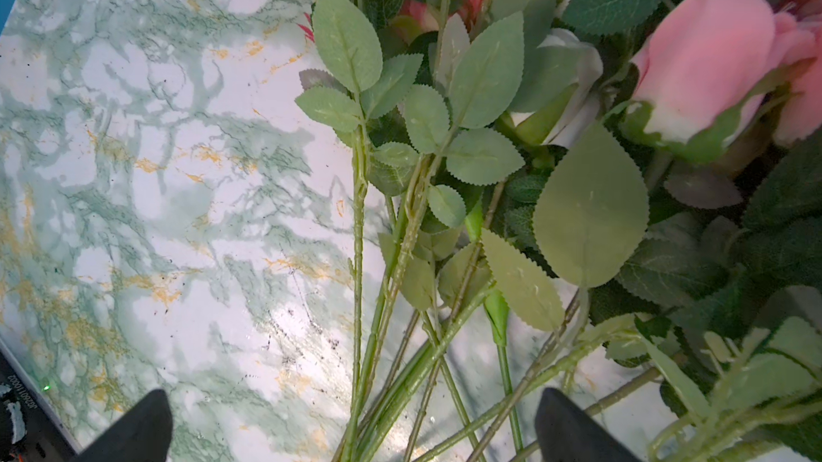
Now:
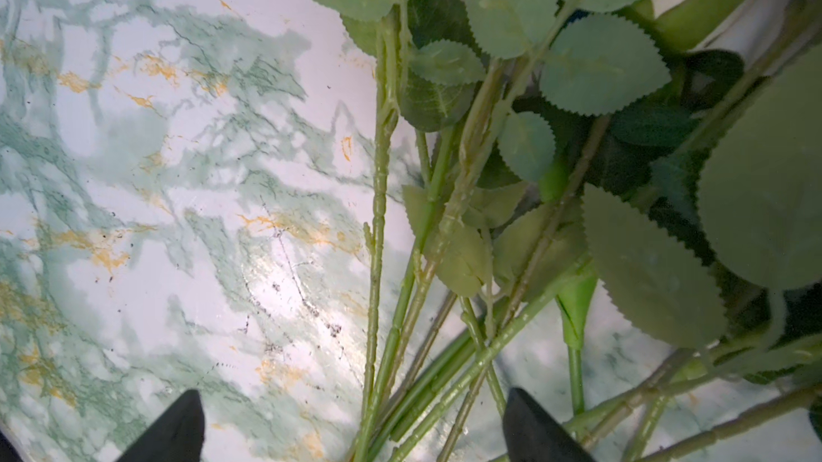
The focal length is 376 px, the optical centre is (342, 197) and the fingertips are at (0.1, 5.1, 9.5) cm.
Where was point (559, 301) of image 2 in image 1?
[487, 311]
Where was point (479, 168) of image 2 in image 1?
[419, 219]
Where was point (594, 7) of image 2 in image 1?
[469, 126]
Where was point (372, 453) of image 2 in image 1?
[363, 442]
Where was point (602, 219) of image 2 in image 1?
[493, 249]
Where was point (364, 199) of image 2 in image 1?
[351, 243]
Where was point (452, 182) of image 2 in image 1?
[405, 229]
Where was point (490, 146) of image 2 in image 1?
[424, 205]
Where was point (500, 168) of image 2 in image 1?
[436, 219]
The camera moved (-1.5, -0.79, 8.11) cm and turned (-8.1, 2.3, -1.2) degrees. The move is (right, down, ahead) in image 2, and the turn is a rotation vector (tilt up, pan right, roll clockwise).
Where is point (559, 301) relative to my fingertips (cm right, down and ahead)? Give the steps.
In image 1: (487, 311)
Lens distortion: small
Corrected for the turn = (487, 311) rotated by (8.1, -2.3, 1.2) degrees = (464, 256)
Parallax in x = 464 − 559 = -95 px
Pixels from centre = 464 − 342 = 122 px
Depth = (focal length × move right − pixels from centre × move ahead) ÷ parallax = (376 × (-1.5) − 122 × 8.11) ÷ (-95) = (-564 − 989.42) ÷ (-95) = -1553.42 ÷ (-95) = 16.4 cm
Right of the camera ≈ 9.5 cm
Down from the camera ≈ 4.2 cm
Offset = (right, down, depth) − fingertips = (9.5, 4.2, 16.4) − (0.1, 5.1, 9.5) = (9.4, -0.9, 6.9) cm
If I closed now, would that point be between the fingertips? no
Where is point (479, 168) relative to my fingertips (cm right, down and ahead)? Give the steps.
In image 1: (419, 219)
Lens distortion: small
Corrected for the turn = (419, 219) rotated by (8.1, -2.3, 1.2) degrees = (404, 167)
Parallax in x = 404 − 479 = -75 px
Pixels from centre = 404 − 342 = 62 px
Depth = (focal length × move right − pixels from centre × move ahead) ÷ parallax = (376 × (-1.5) − 62 × 8.11) ÷ (-75) = (-564 − 502.82) ÷ (-75) = -1066.82 ÷ (-75) = 14.2 cm
Right of the camera = (x − centre x) × depth ÷ focal length = (479 − 342) × 14.2 ÷ 376 = 5.2 cm
Down from the camera = (y − centre y) × depth ÷ focal length = (168 − 197) × 14.2 ÷ 376 = -1.1 cm
Offset = (right, down, depth) − fingertips = (5.2, -1.1, 14.2) − (0.1, 5.1, 9.5) = (5.1, -6.2, 4.7) cm
If I closed now, would that point be between the fingertips? no
